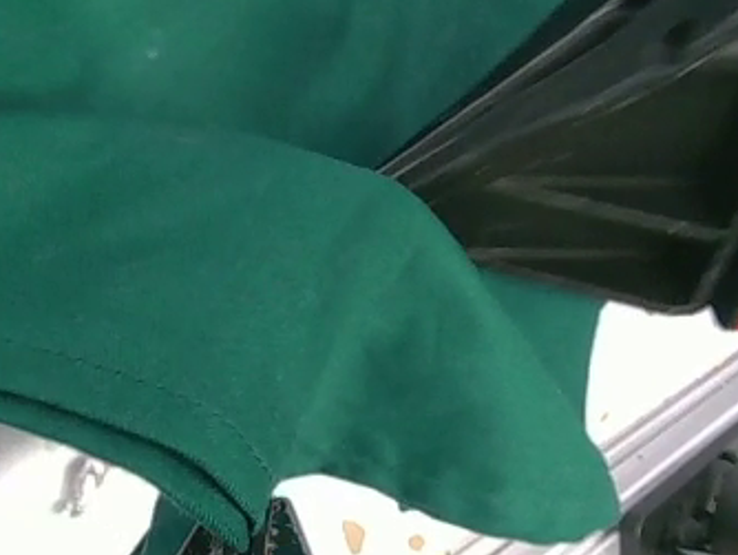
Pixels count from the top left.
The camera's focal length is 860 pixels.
the spot at pixel (332, 531) depth (from camera) (centimetres): 30.8
depth at the pack at (135, 109) (centimetres): 17.9
depth difference (the spot at pixel (396, 49) farther than the spot at pixel (51, 242)) (centimetres): 8.6
